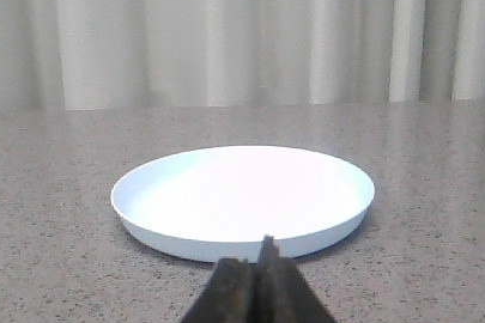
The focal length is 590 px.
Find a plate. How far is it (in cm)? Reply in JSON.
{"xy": [242, 200], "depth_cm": 44.4}
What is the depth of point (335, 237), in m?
0.363
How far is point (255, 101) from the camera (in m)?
0.758
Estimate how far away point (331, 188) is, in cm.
45.0
